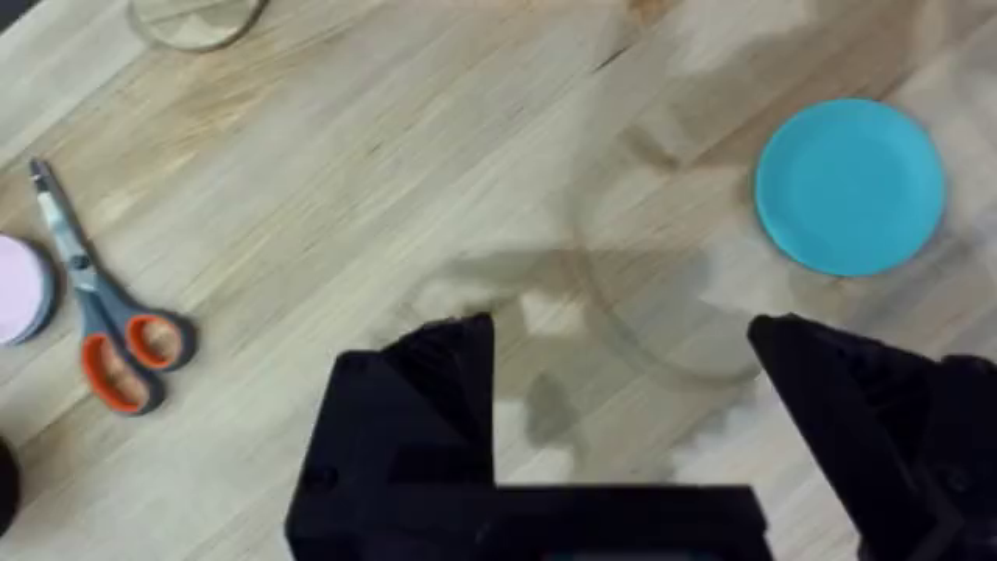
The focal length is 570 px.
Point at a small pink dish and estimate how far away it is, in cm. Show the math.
Location: (24, 292)
Endpoints: (31, 240), (31, 338)
Apparent size = 338 - 240 = 98 px
Actual size ≈ 7.1 cm
Depth = focal length × actual size / apparent size = 570 × 7.1 / 98 = 41.3 cm
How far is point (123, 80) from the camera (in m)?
0.427
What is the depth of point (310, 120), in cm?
41.1
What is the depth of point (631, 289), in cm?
38.1
